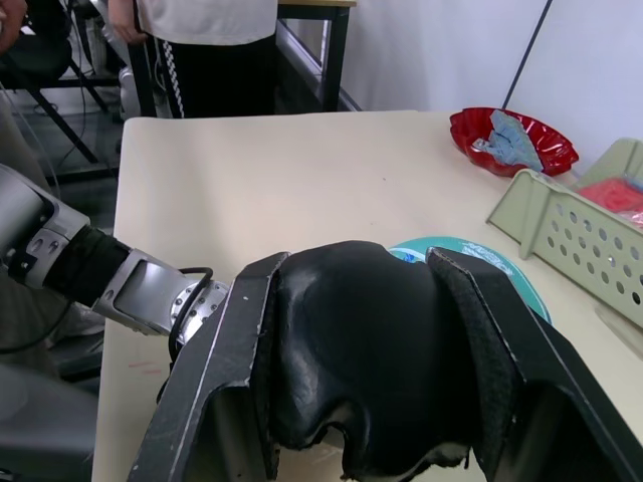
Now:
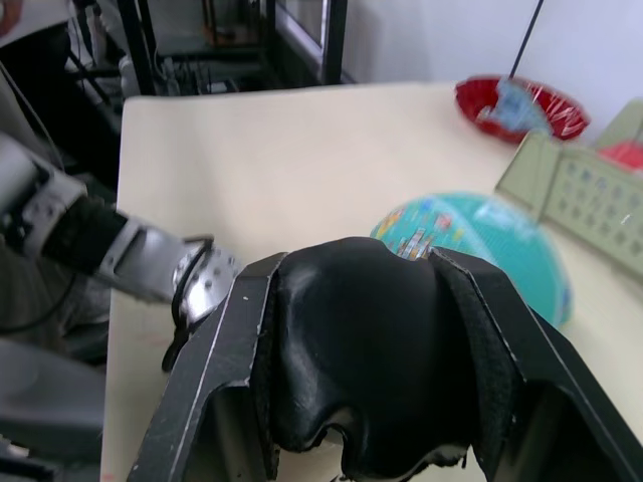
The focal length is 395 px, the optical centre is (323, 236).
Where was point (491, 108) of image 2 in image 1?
[484, 141]
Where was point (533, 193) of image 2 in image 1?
[523, 229]
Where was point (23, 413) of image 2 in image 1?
[11, 438]
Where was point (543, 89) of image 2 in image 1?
[534, 123]
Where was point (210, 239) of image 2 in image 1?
[209, 273]
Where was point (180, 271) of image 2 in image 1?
[178, 306]
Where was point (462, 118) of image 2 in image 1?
[457, 150]
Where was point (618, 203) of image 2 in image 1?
[602, 243]
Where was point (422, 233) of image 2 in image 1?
hidden
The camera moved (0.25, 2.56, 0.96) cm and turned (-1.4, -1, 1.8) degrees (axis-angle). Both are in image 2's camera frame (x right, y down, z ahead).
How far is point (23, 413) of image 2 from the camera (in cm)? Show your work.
In image 1: (11, 438)
Lens distortion: too large to triangulate
Depth by eye ≈ 41.1 cm
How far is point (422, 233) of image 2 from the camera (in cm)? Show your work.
In image 1: hidden, so can't triangulate
Depth by eye ≈ 28.0 cm
